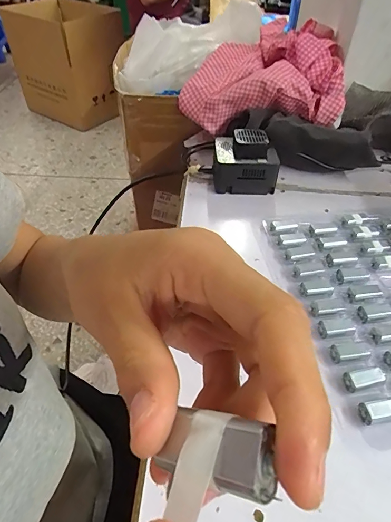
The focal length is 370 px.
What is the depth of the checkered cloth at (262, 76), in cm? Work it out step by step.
Opposite edges: (179, 93), (344, 79)
Physical size ≈ 25.9 cm
Size in the image = √((344 − 179)² + (93 − 79)²) = 166 px
Distance from the camera = focal length × physical size / size in the image = 370 × 25.9 / 166 = 57.7 cm
